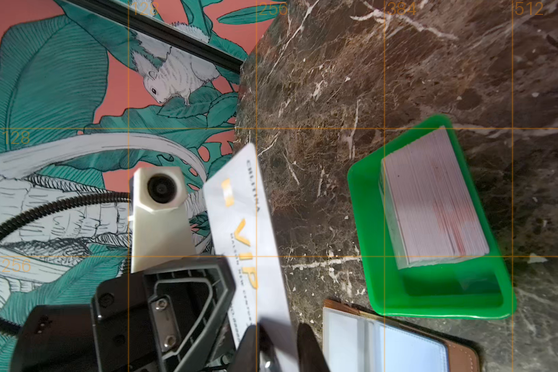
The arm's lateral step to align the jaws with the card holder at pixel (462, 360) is 14 cm right.
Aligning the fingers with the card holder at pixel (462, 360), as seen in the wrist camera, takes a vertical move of 8 cm down.
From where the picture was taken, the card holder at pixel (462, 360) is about 17 cm away.
